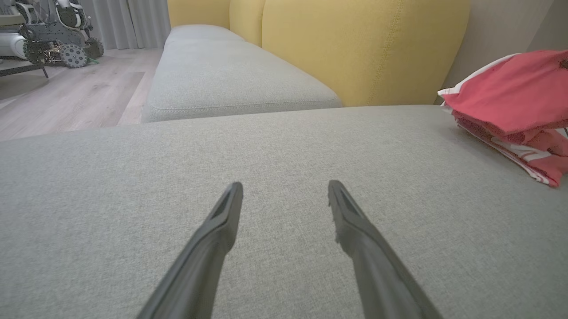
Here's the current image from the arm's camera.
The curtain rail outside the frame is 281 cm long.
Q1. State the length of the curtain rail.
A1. 281 cm

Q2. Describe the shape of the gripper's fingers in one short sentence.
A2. They are long and narrow, tapering toward their tips.

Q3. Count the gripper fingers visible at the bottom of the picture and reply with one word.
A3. Two

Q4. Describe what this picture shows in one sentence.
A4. A gripper's two fingers reach over a grey upholstered seat with yellow backrests, with a bundle of red and white fabric on the right and wheeled equipment in the background on the left.

Q5. In this picture, how far from the camera is the point at <57, 40> in meters? Tell me briefly.
A5. The depth is 1.884 m.

Q6. If I'm looking through this camera, how far away is the point at <510, 98> in meters? Tell me briefly.
A6. That's 0.321 m.

